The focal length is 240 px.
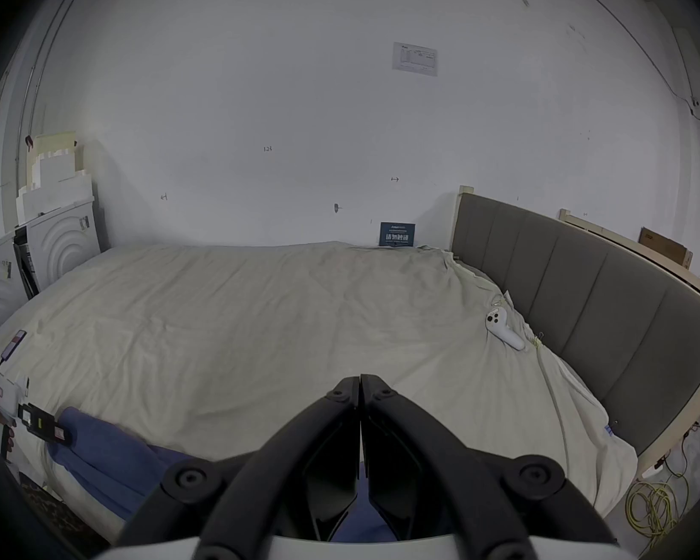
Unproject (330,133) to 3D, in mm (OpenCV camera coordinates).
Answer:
(-96, -667, 973)

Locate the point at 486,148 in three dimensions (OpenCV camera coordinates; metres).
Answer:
(0.696, -0.677, 0.996)

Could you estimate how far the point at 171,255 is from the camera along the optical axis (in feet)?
3.118

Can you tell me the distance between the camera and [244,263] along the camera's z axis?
2.966ft

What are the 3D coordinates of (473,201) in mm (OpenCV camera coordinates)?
(518, -328, 898)

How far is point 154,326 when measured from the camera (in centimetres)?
49.4

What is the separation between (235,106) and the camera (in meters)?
0.879

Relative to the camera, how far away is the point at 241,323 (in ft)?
1.837

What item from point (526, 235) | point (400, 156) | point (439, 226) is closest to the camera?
point (526, 235)

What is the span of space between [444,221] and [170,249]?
1430 millimetres

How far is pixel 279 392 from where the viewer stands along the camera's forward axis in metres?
0.393

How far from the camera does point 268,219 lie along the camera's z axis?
44.63 inches

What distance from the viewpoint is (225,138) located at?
3.100 ft

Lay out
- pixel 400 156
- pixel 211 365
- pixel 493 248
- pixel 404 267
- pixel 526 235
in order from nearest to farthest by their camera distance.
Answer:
pixel 211 365 < pixel 526 235 < pixel 493 248 < pixel 404 267 < pixel 400 156

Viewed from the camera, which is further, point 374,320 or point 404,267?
point 404,267

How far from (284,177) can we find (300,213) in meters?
0.192

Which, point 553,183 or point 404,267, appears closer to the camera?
point 404,267

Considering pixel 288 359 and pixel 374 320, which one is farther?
pixel 374 320

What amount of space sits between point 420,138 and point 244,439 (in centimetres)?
124.6

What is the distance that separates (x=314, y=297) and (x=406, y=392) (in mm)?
383

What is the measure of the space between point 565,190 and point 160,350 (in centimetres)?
205.5

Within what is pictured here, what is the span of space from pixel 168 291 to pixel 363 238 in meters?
0.895

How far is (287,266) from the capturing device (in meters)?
0.891
